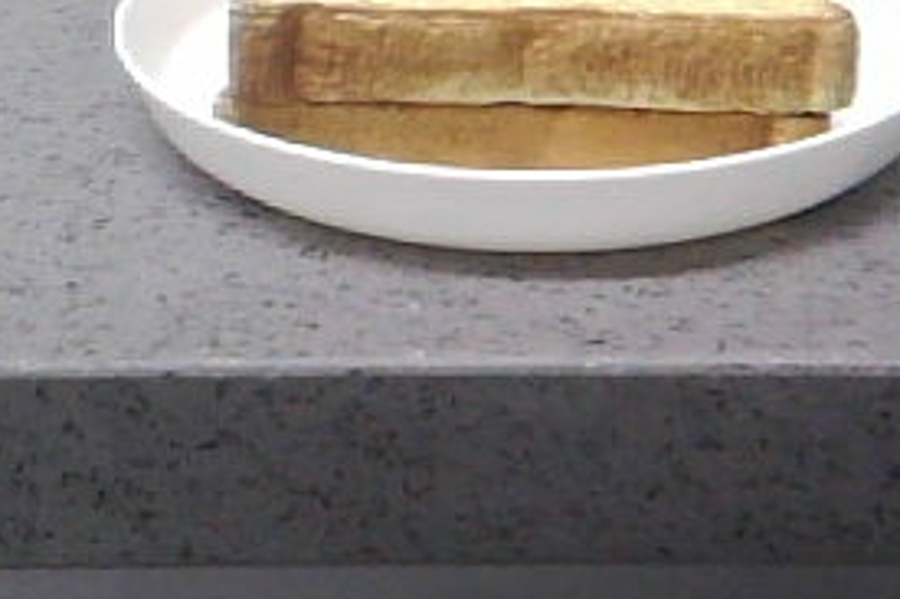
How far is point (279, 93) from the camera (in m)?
0.298
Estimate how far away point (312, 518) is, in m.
0.270
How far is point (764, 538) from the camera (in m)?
0.272
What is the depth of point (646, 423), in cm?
26.3
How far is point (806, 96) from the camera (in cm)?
29.1
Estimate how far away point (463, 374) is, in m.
0.261
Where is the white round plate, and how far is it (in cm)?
(184, 14), 37.8 cm
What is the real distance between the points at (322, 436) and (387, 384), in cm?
1.5
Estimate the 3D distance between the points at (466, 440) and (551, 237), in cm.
3.8
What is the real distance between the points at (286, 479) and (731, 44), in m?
0.108
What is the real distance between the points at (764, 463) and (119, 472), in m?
0.106
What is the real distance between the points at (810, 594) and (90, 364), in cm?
13.9
